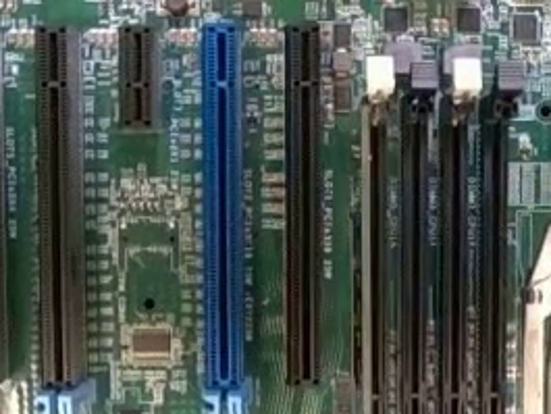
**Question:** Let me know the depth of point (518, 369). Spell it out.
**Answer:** Twenty-one centimetres

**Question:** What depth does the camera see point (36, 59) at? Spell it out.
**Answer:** Twenty centimetres

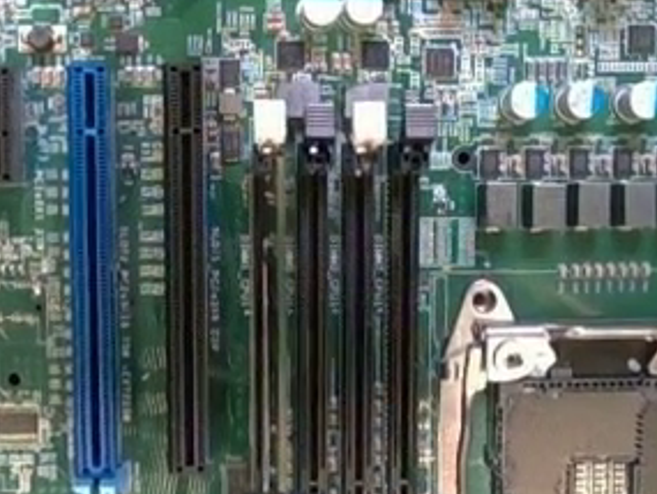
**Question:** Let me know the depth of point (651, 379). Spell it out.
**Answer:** Twenty-two centimetres

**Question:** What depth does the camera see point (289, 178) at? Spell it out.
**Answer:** Twenty centimetres

